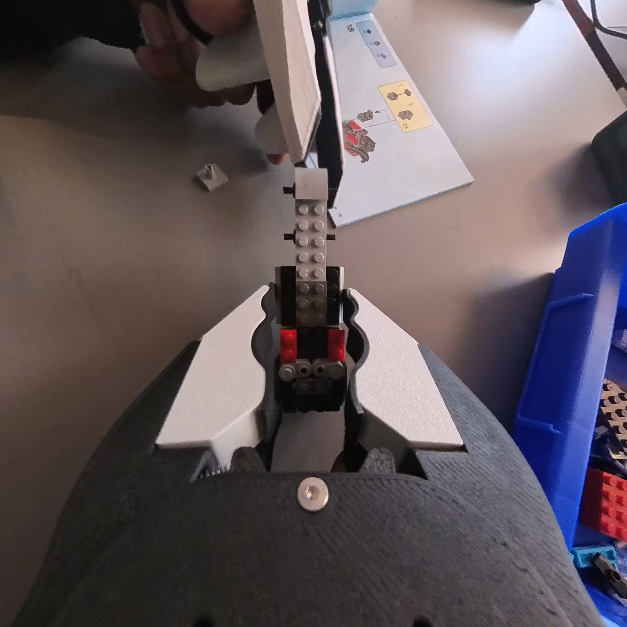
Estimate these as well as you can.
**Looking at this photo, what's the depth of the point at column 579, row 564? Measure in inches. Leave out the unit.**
6

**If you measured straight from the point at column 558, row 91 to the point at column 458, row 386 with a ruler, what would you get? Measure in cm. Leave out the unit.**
35

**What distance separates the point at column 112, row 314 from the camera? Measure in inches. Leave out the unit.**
6

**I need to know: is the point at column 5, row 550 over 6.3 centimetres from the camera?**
yes

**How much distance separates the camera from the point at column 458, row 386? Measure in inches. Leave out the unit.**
3

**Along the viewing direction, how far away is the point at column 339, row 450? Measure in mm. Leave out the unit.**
155

